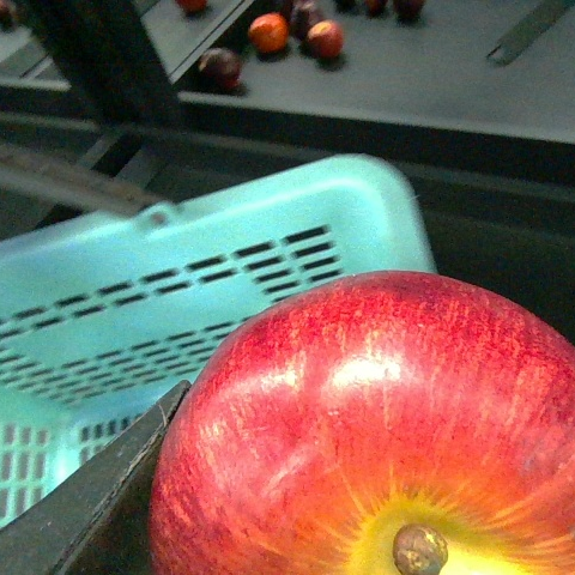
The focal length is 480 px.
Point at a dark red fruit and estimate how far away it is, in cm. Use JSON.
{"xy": [218, 65], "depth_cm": 99.7}
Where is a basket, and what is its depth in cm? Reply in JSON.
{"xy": [88, 312], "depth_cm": 31.2}
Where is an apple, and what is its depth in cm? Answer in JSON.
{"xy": [394, 422], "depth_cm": 6.0}
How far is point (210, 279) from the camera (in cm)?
29.7
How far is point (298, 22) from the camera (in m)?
1.075
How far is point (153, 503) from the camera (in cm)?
6.9
